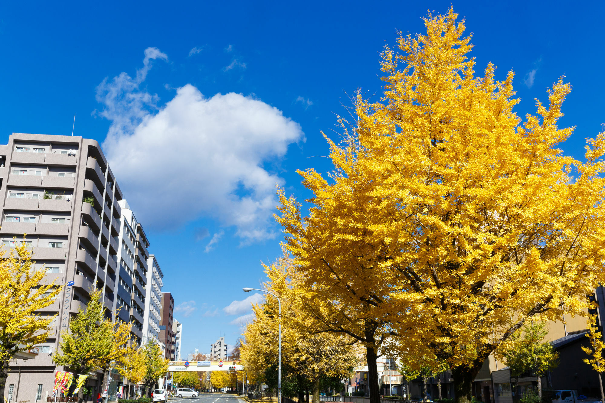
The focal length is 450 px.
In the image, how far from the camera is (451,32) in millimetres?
12492

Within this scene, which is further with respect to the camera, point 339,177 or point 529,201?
point 339,177

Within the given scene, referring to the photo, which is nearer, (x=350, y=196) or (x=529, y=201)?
(x=529, y=201)

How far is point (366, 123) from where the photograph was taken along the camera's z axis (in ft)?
39.7

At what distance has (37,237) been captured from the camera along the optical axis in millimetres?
51938

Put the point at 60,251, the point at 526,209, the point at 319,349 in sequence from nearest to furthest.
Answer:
the point at 526,209 → the point at 319,349 → the point at 60,251

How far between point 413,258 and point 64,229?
5173 centimetres

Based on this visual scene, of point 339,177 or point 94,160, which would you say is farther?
point 94,160

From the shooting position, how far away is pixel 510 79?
11.9 m

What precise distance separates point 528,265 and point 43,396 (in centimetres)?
5231

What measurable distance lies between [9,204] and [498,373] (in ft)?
194

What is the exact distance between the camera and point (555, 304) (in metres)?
10.0

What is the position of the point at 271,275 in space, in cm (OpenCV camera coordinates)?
(-180, 424, 2564)

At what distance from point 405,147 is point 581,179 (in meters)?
3.87

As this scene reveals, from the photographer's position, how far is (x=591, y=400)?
36.2 metres

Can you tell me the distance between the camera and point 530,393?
41.6m

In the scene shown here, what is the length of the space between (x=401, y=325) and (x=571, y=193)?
5.07m

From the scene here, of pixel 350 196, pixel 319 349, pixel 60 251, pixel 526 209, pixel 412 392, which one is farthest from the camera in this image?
pixel 412 392

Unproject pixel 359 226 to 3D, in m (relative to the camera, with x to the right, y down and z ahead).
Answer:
(1.42, 0.63, 11.10)

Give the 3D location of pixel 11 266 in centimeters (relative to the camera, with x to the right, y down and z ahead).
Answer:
(-1709, 381, 2616)

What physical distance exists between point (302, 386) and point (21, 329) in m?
22.3

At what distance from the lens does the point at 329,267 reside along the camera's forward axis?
522 inches

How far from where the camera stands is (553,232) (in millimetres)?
10672
